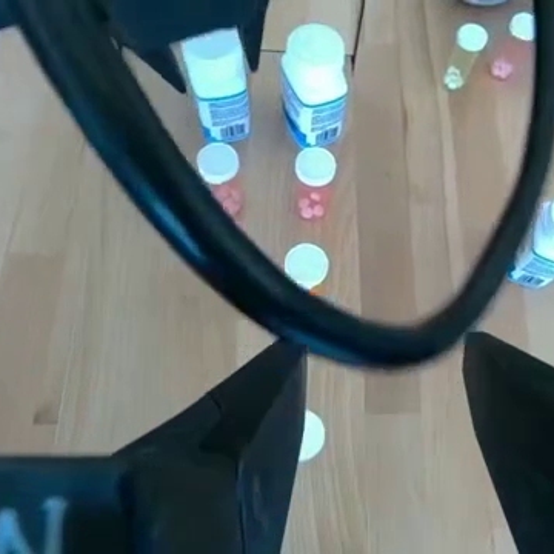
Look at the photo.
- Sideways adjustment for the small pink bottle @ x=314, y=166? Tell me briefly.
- My estimate is 2.1 centimetres left.
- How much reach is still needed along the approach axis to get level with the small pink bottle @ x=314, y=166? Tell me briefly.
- Close to 23.5 centimetres.
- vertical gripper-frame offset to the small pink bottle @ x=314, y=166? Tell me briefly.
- Offset is 0.6 centimetres up.
